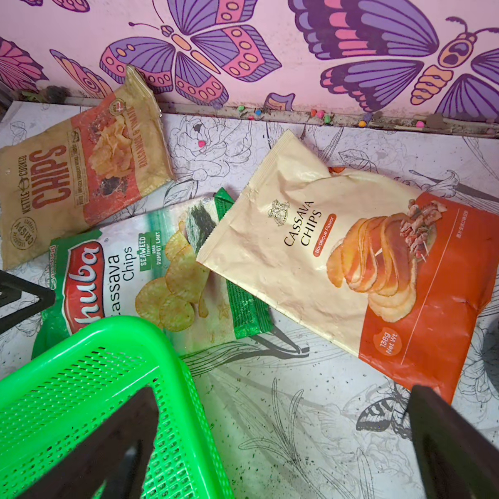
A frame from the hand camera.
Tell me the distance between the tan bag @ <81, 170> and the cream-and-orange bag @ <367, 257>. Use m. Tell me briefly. Looks like 0.439 metres.
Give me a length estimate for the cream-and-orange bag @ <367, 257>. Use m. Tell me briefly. Estimated 0.283 metres.
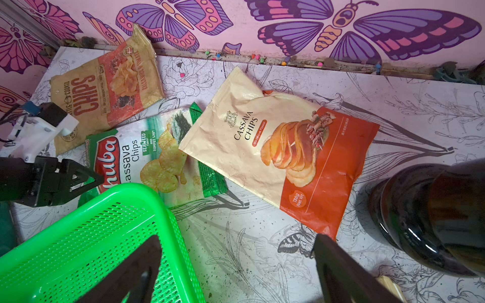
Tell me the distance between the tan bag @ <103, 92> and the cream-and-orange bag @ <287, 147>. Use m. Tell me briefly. Looks like 0.444 metres.
